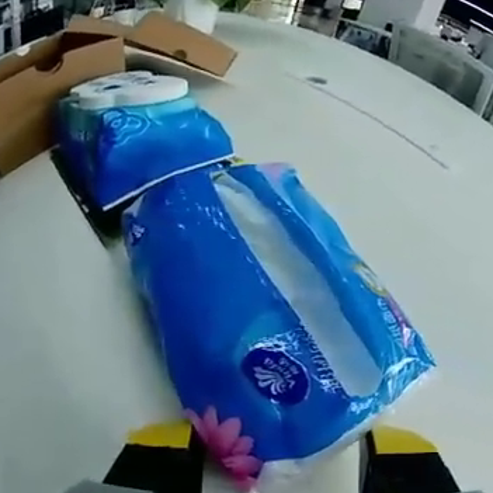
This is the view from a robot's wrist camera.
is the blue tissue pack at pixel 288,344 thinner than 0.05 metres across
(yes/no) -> no
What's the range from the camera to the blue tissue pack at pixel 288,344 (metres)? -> roughly 0.086 metres
